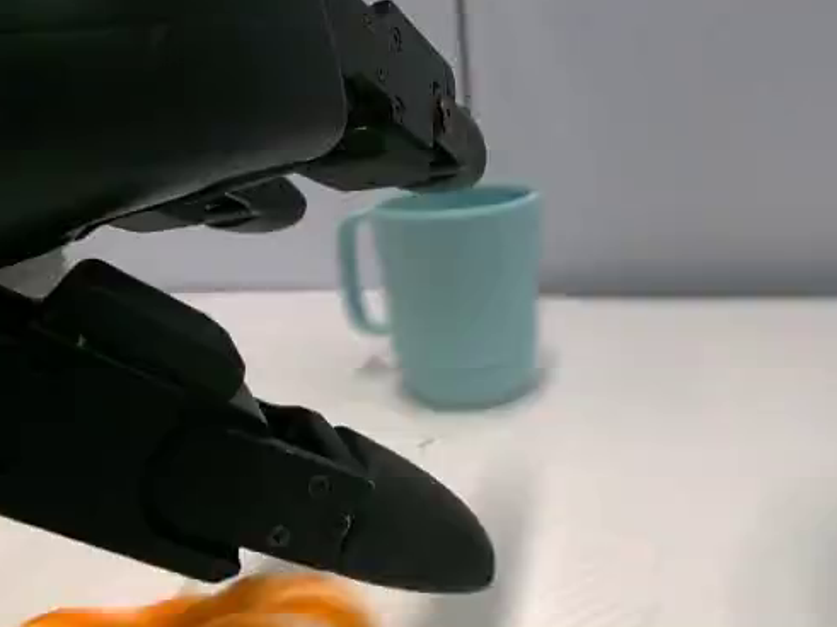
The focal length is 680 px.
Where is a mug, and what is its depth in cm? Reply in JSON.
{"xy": [459, 253], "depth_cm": 28.9}
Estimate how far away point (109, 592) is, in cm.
22.8
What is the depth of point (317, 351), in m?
0.426
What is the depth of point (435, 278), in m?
0.296
